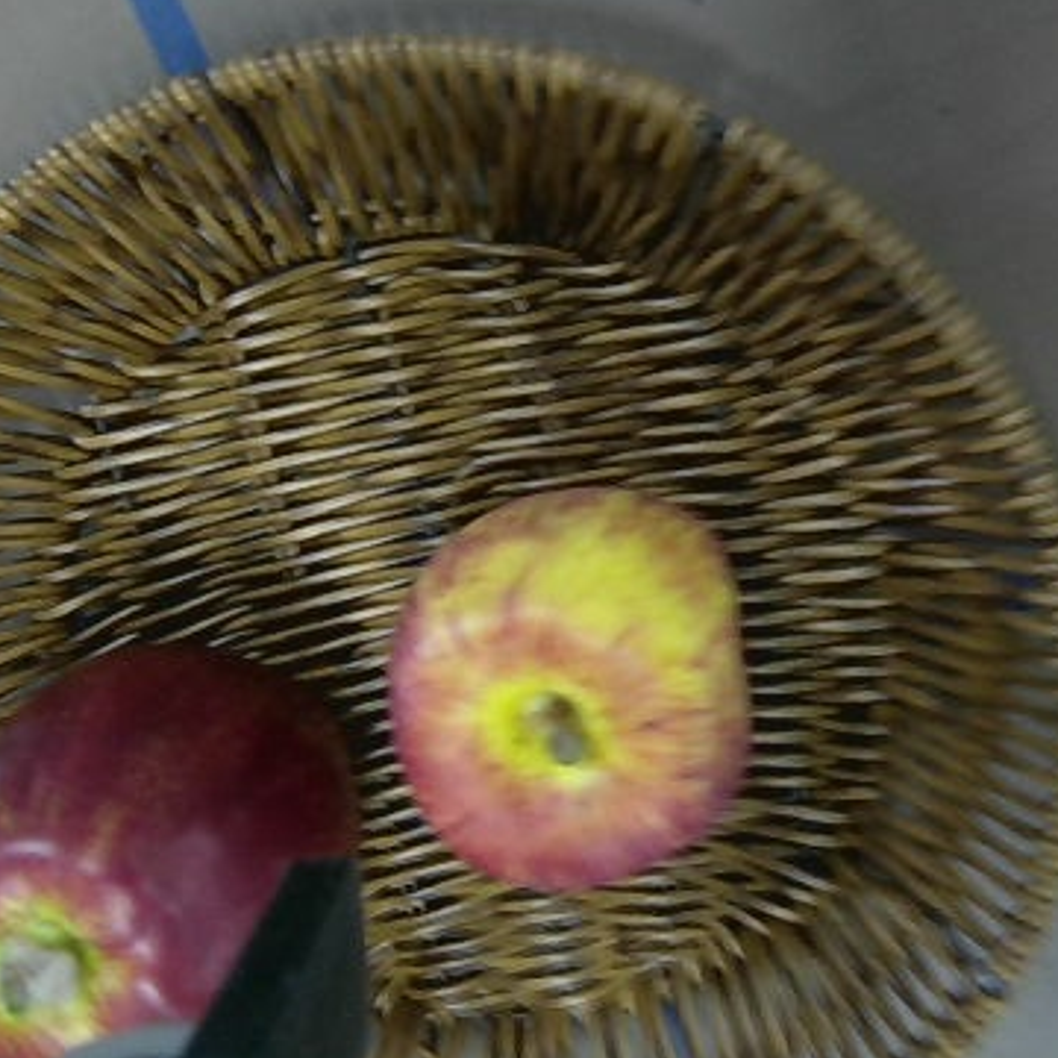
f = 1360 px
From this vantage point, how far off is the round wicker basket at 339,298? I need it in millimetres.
269 millimetres
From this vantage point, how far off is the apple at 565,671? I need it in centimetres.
22.3 centimetres
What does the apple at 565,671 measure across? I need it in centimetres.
6.1 centimetres
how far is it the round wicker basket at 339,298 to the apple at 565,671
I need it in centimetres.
9.4 centimetres
